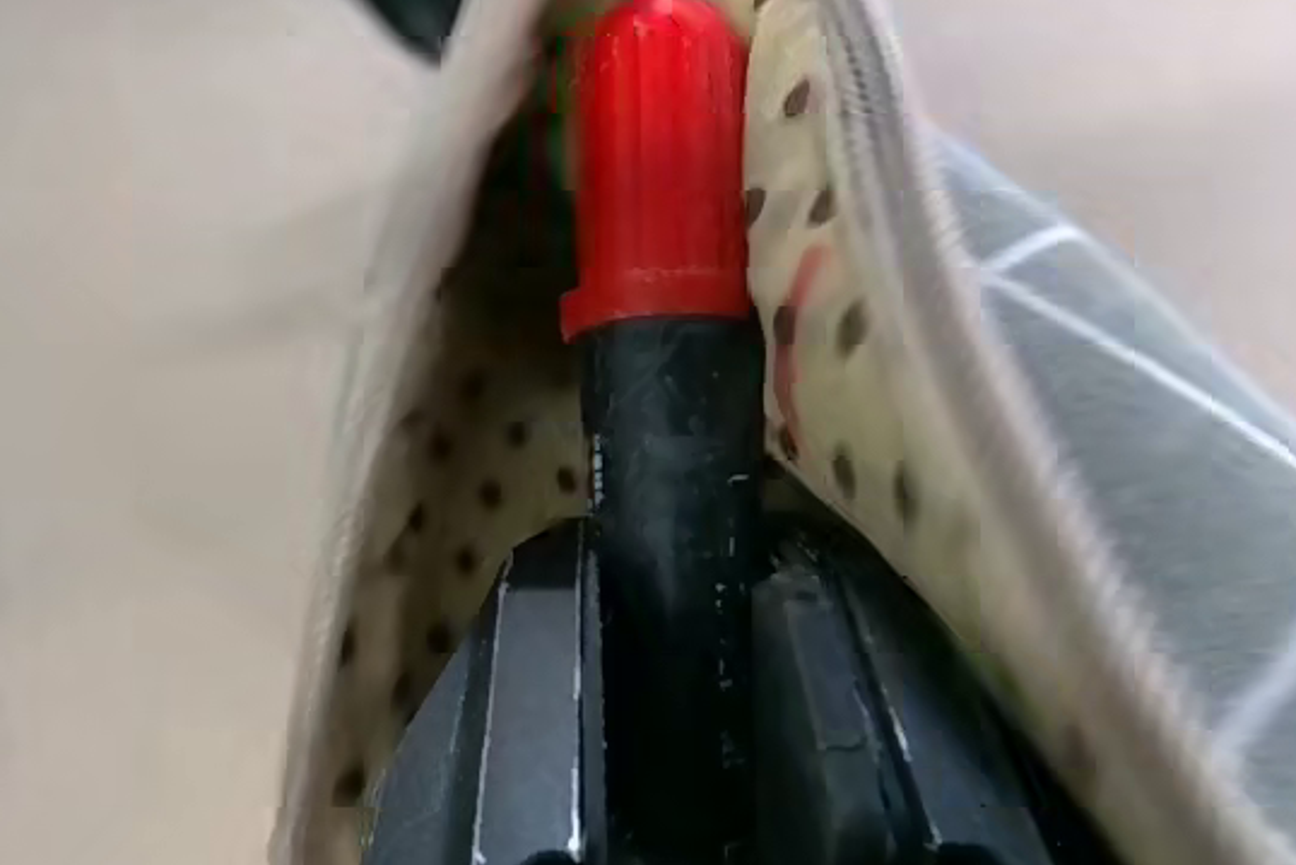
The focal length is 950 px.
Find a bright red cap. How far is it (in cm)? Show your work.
Position in the image: (658, 148)
Edges: (577, 165), (743, 163)
Apparent size = sqrt((743 - 577)**2 + (165 - 163)**2) = 166 px
Actual size ~ 1.6 cm
Distance from the camera = focal length * actual size / apparent size = 950 * 1.6 / 166 = 9.2 cm
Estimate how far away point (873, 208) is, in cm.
7.8
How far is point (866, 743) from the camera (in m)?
0.063
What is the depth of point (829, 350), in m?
0.081
